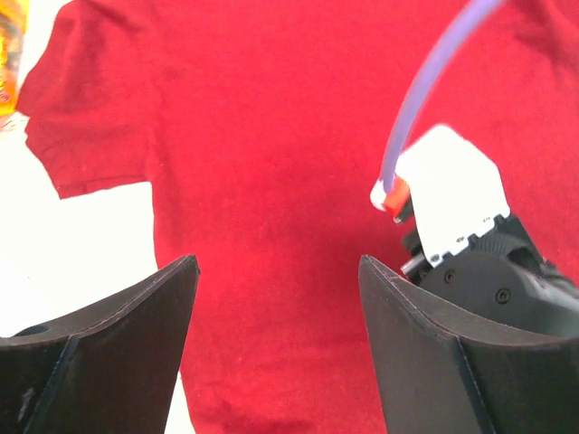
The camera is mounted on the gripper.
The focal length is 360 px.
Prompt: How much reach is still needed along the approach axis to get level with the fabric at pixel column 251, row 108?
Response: 24.4 cm

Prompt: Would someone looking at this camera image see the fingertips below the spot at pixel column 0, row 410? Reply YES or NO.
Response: NO

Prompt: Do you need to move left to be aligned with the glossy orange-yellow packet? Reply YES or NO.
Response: YES

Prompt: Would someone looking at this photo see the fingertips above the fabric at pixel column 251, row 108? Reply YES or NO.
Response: NO

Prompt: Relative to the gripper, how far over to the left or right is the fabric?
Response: left by 3.5 cm

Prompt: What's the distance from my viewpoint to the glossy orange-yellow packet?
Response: 35.3 cm

